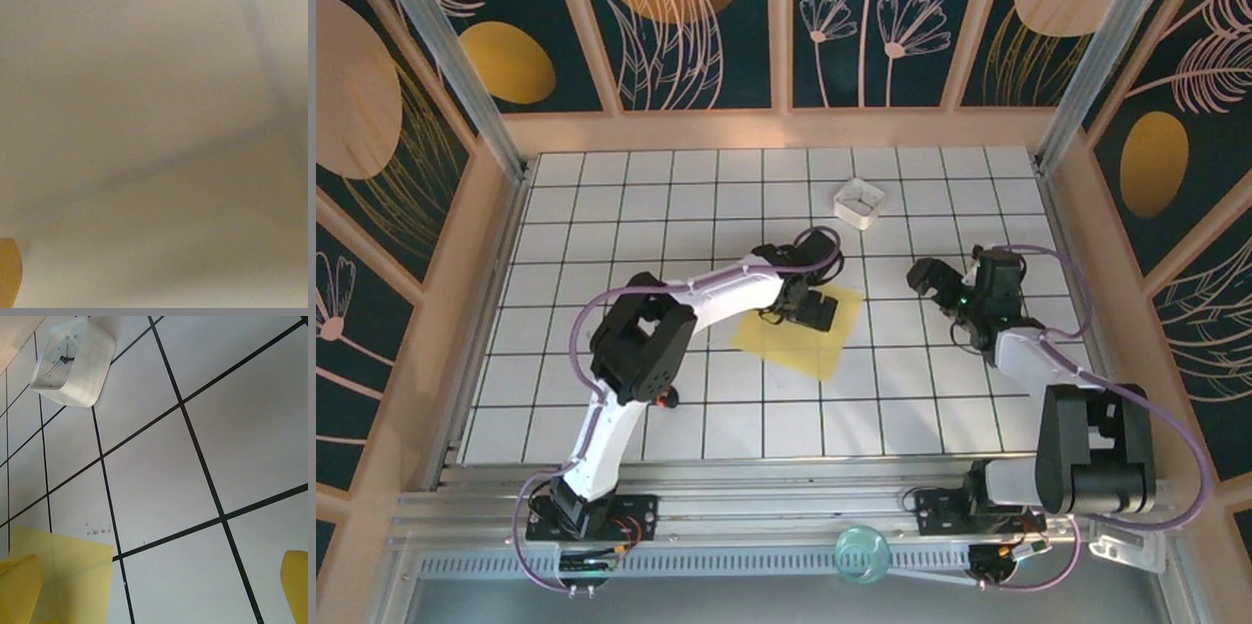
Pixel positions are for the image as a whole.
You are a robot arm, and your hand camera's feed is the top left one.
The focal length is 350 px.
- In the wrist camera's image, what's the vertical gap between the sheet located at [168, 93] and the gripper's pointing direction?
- up: 3.9 centimeters
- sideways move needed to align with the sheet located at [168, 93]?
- left: 0.6 centimeters
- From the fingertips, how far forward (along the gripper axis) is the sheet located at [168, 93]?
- 2.2 centimeters
